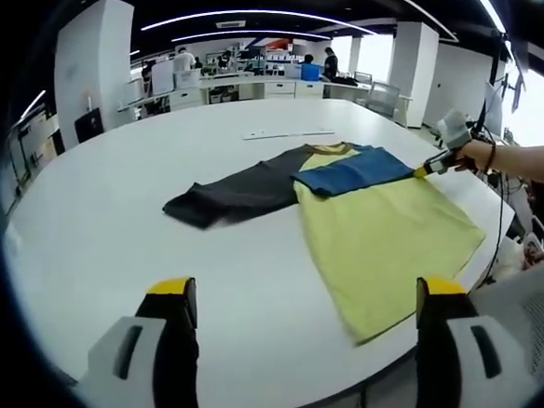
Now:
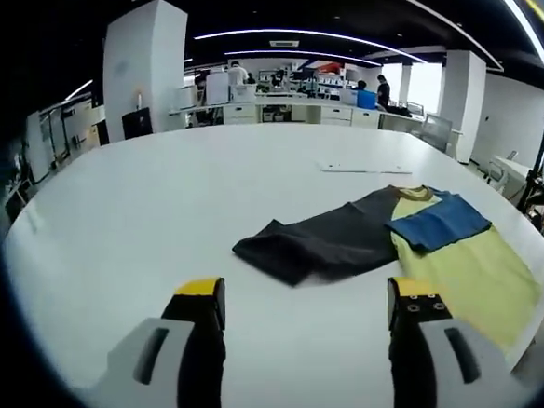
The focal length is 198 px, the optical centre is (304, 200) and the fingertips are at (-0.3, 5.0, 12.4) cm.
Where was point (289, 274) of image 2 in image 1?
[202, 220]
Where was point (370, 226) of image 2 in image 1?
[276, 178]
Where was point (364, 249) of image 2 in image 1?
[267, 196]
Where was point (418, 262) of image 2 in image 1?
[319, 204]
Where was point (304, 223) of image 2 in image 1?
[219, 182]
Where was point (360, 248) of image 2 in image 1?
[264, 195]
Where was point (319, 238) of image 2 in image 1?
[229, 191]
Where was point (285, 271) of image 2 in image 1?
[199, 219]
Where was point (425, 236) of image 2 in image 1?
[331, 183]
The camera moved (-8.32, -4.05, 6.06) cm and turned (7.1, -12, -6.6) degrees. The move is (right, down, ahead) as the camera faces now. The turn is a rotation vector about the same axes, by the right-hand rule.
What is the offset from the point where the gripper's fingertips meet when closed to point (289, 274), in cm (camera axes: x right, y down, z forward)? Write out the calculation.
In image 1: (202, 220)
Lens distortion: too large to triangulate
Depth ≈ 23.9 cm
Right of the camera ≈ -1.8 cm
Down from the camera ≈ 9.5 cm
Offset = (right, down, depth) - fingertips = (-1.8, 9.5, 23.9) - (-0.3, 5.0, 12.4) = (-1.5, 4.5, 11.5) cm
Between the fingers? no
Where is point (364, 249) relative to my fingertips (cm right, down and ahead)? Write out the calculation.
In image 1: (267, 196)
Lens distortion: too large to triangulate
Depth ≈ 27.6 cm
Right of the camera ≈ 8.9 cm
Down from the camera ≈ 7.2 cm
Offset = (right, down, depth) - fingertips = (8.9, 7.2, 27.6) - (-0.3, 5.0, 12.4) = (9.2, 2.2, 15.2) cm
Between the fingers? no
